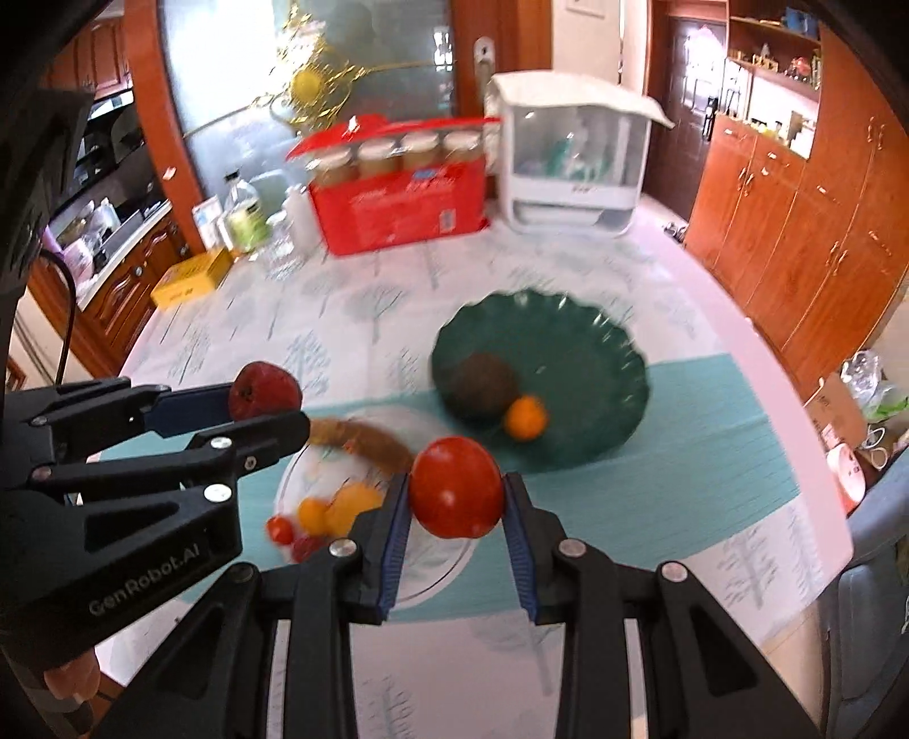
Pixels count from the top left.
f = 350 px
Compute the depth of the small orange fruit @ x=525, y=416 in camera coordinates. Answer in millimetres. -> 310
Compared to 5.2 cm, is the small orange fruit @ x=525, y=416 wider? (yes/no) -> No
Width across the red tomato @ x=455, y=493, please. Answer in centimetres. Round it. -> 3
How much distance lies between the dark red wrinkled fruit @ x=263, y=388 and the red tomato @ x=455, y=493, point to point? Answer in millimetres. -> 85
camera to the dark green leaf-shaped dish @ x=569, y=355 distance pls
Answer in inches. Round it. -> 15
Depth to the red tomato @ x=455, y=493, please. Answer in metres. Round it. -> 0.10
